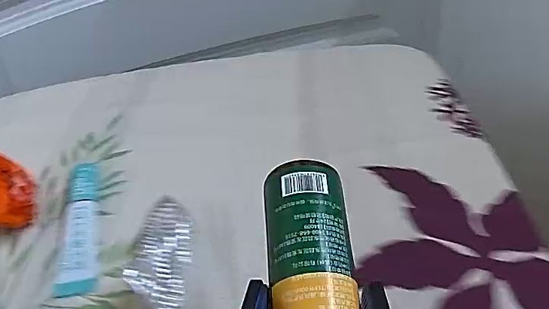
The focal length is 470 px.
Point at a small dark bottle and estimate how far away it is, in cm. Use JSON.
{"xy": [313, 288], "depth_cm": 10.9}
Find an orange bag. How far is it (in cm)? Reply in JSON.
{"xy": [4, 189], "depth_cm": 22.0}
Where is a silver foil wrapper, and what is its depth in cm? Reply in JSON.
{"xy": [158, 264], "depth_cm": 19.0}
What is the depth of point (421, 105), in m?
0.301
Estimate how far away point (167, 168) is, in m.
0.267
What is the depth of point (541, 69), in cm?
58.5
